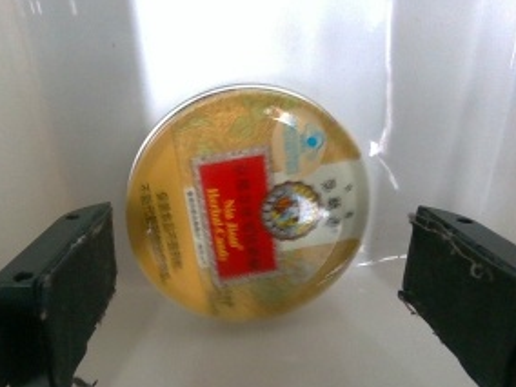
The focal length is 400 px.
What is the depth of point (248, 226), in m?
0.12
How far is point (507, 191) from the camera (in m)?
0.14
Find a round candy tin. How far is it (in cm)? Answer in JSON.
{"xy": [246, 209], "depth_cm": 11.4}
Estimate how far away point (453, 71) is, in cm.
12.6
